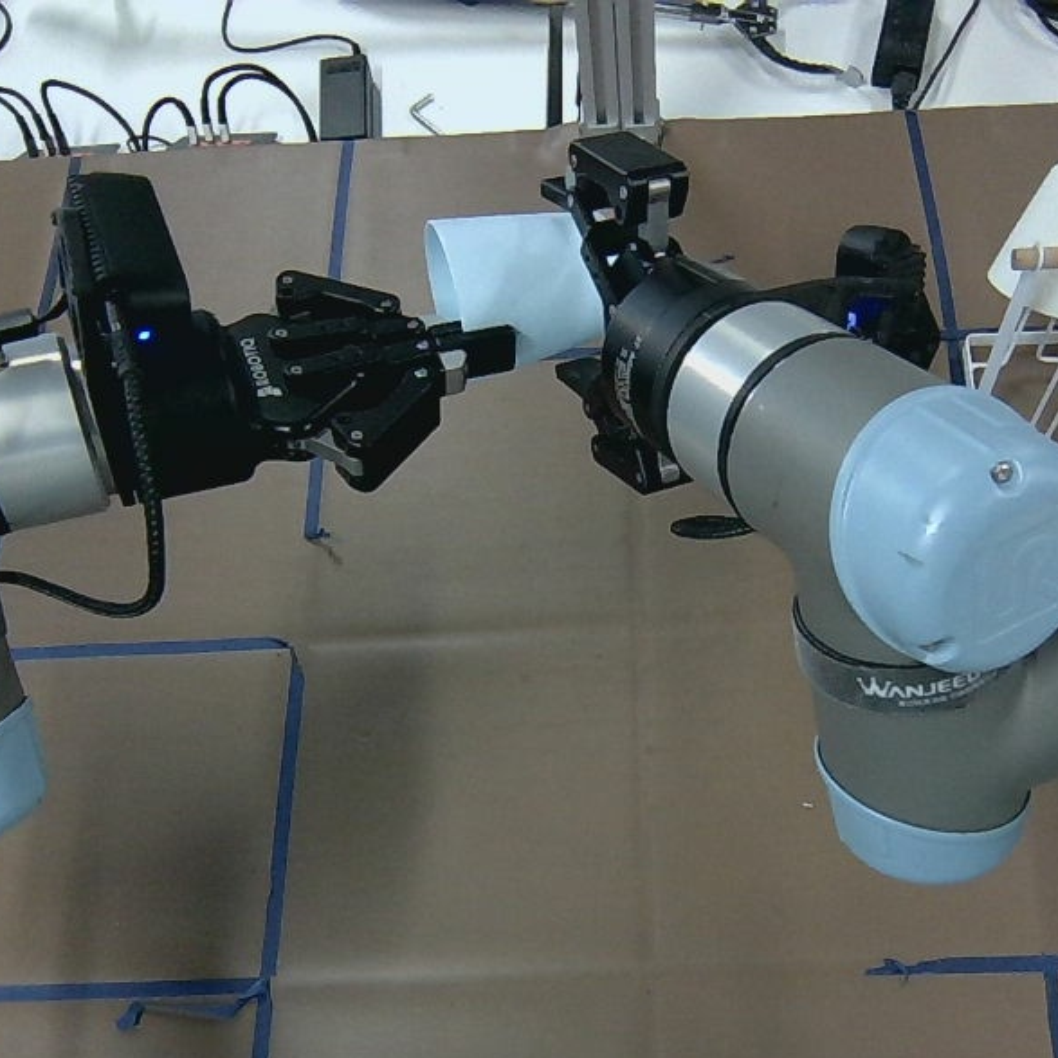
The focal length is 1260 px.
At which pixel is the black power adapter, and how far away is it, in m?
(348, 96), 1.207 m
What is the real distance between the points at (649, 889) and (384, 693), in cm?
23.0
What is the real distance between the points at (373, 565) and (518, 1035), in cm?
35.1
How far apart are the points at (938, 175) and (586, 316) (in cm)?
57.3
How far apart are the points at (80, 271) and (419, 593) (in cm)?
46.5
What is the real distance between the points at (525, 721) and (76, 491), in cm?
40.6
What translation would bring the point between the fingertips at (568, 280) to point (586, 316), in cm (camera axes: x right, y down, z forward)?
0.9, 2.2, -1.6
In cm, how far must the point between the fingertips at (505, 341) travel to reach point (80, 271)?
19.3
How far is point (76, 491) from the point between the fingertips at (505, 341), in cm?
19.9
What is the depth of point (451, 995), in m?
0.790
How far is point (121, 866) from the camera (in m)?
0.832
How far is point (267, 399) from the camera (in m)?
0.529
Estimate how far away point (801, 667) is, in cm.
86.7
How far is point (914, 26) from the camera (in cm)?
120.6
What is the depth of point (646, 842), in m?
0.824
